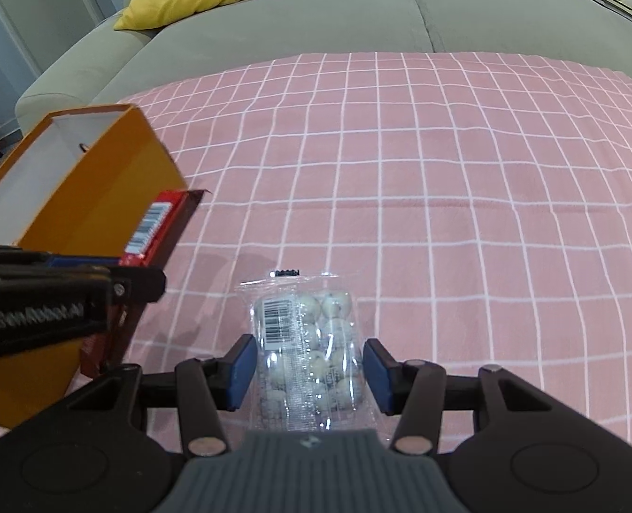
Prompt: What's the camera's distance to the spot at (596, 180) (mm)? No need to be exact.
Response: 252mm.

Prompt: depth of the spot at (493, 185)
Answer in mm. No need to be exact.
Response: 271mm.

Prompt: Compare the depth of the spot at (188, 92) and the spot at (518, 303). Which is farther?
Response: The spot at (188, 92).

Prompt: The spot at (382, 16): less than 1000mm from camera?
Response: Yep.

Prompt: closer to camera: the spot at (387, 162) or the spot at (279, 117)?
Response: The spot at (387, 162).

